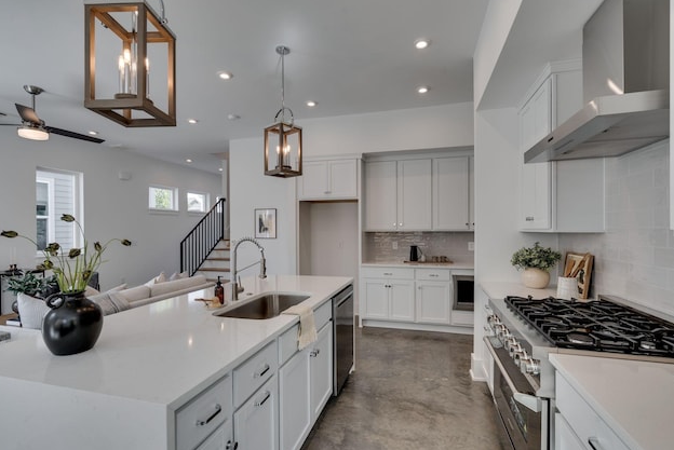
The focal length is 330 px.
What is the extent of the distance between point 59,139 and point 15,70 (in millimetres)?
2589

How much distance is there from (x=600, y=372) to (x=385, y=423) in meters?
1.60

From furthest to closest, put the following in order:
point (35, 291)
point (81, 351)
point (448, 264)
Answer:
point (448, 264) > point (35, 291) > point (81, 351)

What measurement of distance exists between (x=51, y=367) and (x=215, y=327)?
61cm

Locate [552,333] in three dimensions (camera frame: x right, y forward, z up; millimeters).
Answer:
(932, 1412, -472)

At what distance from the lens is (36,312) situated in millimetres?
2433

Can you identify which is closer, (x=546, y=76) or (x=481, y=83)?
(x=546, y=76)

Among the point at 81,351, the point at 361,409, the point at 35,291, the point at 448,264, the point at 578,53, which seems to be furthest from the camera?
the point at 448,264

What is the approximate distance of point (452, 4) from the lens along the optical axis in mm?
2357

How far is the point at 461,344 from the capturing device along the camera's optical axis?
3.88m

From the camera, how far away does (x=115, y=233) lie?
20.9ft

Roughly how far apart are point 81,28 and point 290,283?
2.65 meters

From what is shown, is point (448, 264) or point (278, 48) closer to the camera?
point (278, 48)

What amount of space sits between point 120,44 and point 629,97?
3.57m

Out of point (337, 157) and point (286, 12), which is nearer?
point (286, 12)

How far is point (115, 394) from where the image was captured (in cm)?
94

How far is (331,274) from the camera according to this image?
5416 millimetres

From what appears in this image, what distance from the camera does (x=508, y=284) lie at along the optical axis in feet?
9.19

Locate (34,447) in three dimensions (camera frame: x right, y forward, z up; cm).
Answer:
(-98, 104, -72)

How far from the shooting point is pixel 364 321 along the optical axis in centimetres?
466

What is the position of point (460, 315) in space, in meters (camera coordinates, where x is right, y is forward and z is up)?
(1.59, 4.21, -1.17)

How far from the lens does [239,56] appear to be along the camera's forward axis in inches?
121

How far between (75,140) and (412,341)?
638 centimetres
